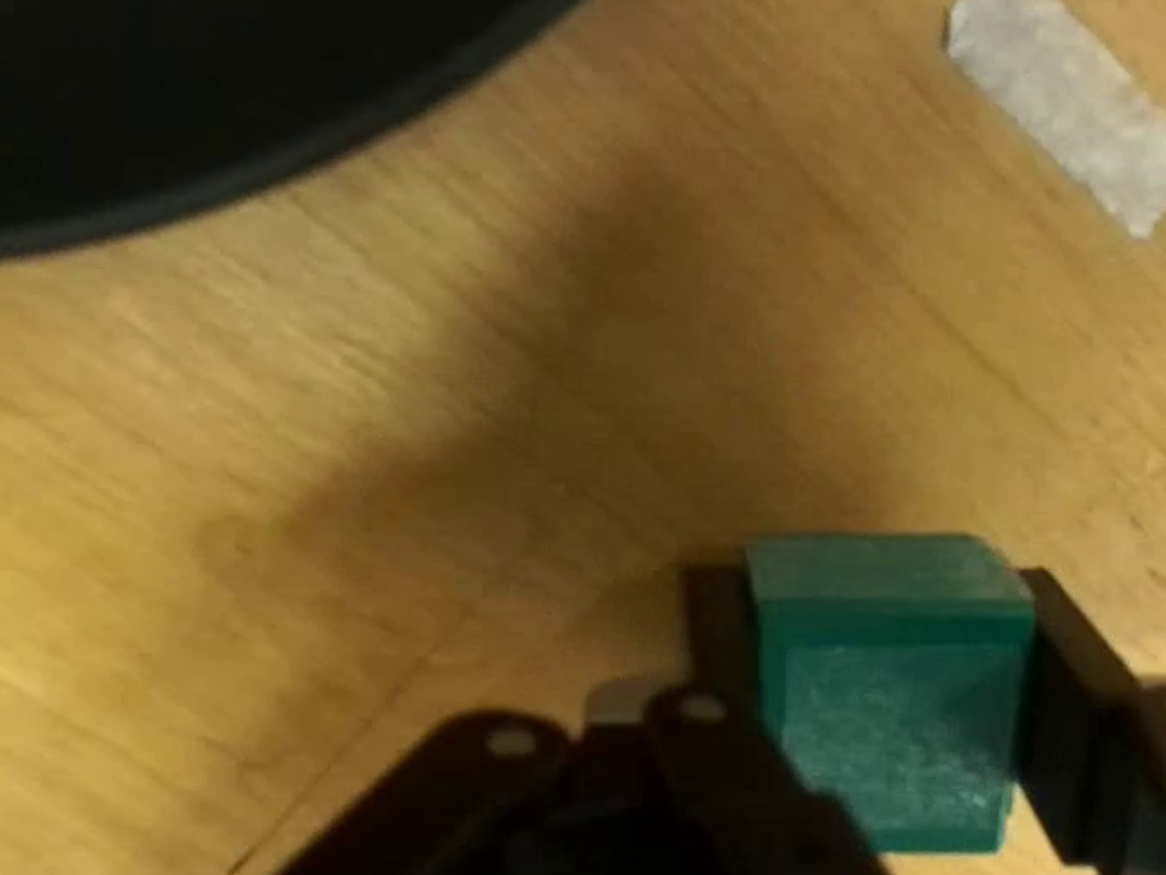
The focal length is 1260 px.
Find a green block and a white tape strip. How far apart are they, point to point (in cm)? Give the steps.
Green block: at (894, 738), depth ≈ 14.9 cm
White tape strip: at (1075, 92), depth ≈ 16.0 cm
Difference across the image ≈ 8.4 cm
Depth difference = 16.0 − 14.9 = 1.1 cm
Straight-line distance = √(difference across the image² + depth difference²) = √(8.4² + 1.1²) = 8.5 cm
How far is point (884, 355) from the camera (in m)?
0.17
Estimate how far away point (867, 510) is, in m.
0.18
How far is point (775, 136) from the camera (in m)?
0.16
